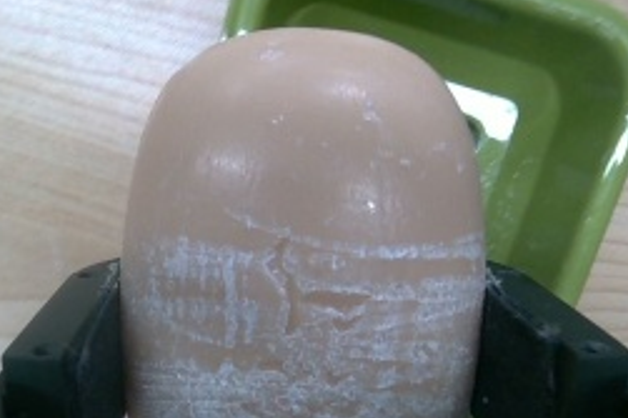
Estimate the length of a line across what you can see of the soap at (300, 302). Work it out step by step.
Real span ≈ 5.0 cm
Edges: (123, 302), (481, 302)
Span in the image = 481 - 123 = 358 px
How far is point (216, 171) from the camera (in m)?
0.064
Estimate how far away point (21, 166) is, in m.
0.152
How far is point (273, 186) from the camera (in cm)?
6.2
